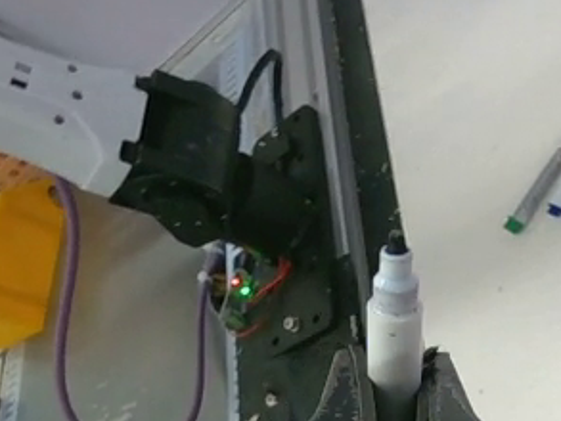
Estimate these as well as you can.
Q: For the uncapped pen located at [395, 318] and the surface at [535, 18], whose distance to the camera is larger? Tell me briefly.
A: My answer is the surface at [535, 18].
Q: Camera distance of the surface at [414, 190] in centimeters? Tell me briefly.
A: 48.8 cm, roughly.
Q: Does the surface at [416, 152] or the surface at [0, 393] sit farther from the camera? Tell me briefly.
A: It's the surface at [0, 393].
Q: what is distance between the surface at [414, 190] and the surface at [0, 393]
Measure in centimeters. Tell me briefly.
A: Roughly 57.4 cm.
